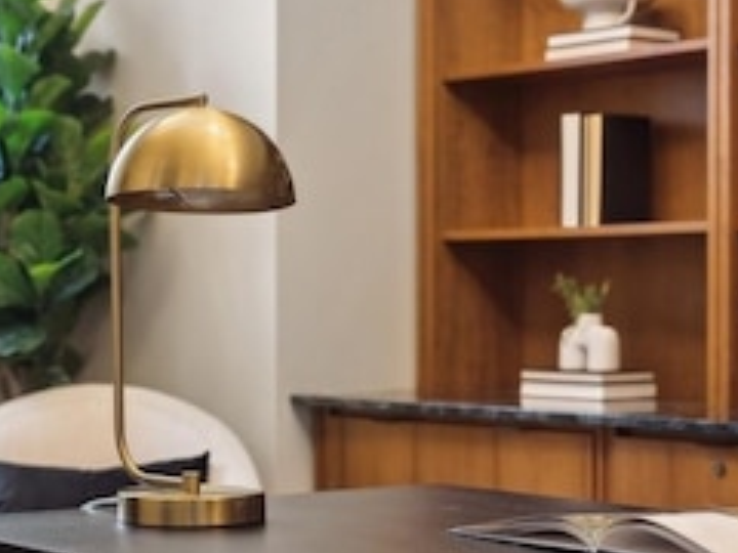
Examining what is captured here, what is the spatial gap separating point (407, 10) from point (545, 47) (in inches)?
12.4

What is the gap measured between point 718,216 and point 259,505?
191cm

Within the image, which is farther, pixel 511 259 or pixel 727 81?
pixel 511 259

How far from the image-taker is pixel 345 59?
4383 millimetres

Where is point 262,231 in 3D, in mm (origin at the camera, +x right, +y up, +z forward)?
(-225, 95, 4318)

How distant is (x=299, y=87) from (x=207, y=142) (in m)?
2.13

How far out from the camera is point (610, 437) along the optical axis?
3.70m

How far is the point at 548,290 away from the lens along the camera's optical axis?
4591 millimetres

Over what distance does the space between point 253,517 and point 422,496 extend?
307 millimetres

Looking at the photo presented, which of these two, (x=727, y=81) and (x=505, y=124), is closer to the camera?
(x=727, y=81)

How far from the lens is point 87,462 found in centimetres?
420

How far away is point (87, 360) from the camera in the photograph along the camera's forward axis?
4.80 metres

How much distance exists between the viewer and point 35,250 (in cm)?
437

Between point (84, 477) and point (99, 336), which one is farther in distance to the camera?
point (99, 336)

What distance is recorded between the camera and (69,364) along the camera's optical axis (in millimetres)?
4645

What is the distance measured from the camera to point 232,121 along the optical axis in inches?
87.7

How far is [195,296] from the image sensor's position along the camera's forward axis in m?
4.52

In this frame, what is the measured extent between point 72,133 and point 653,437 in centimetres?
155

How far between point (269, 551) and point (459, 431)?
6.72 ft

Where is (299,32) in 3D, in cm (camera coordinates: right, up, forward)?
(-15, 51, 431)

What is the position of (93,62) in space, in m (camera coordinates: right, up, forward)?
(-0.64, 0.49, 4.68)
